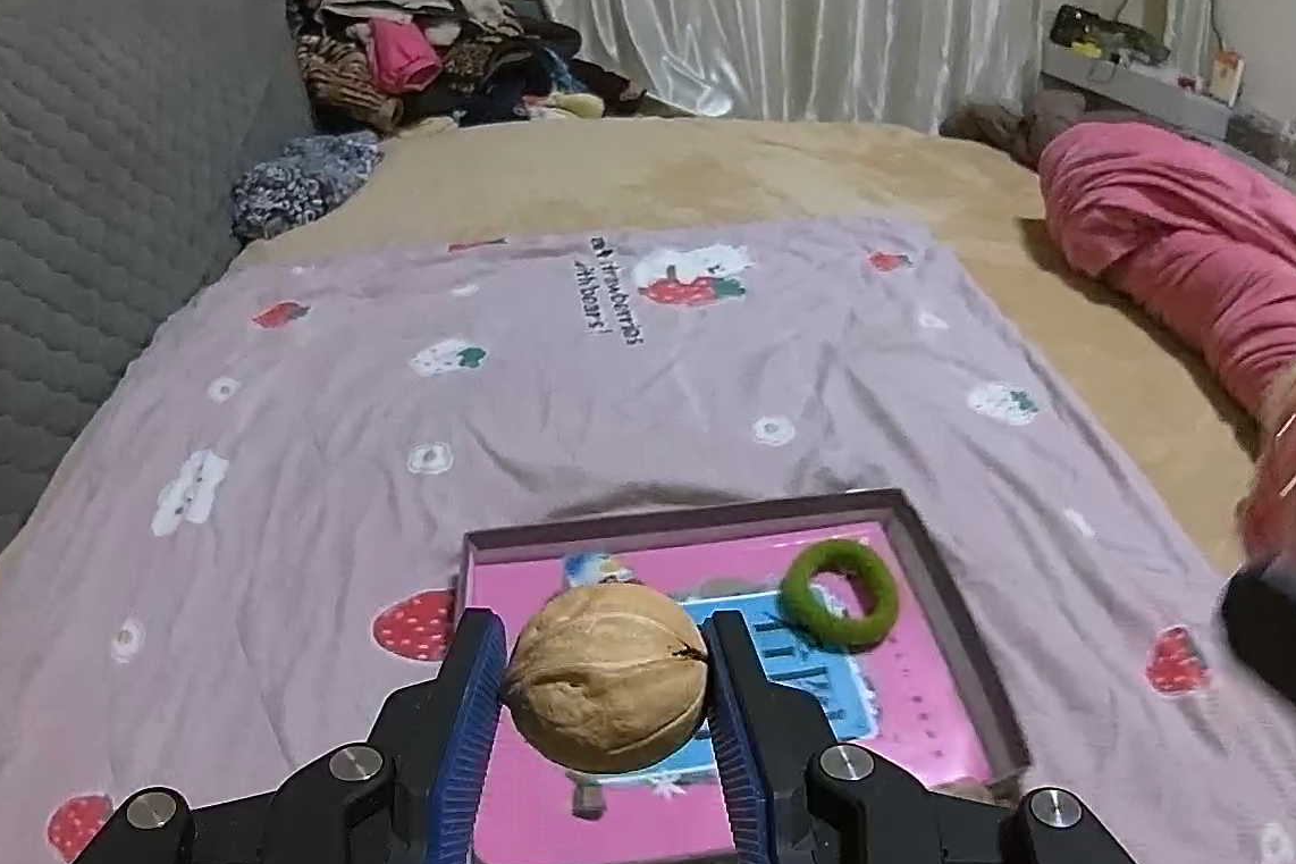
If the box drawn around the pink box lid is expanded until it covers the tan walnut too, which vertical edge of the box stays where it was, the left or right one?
Right
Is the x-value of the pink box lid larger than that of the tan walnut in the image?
Yes
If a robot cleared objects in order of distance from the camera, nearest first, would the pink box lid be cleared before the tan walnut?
No
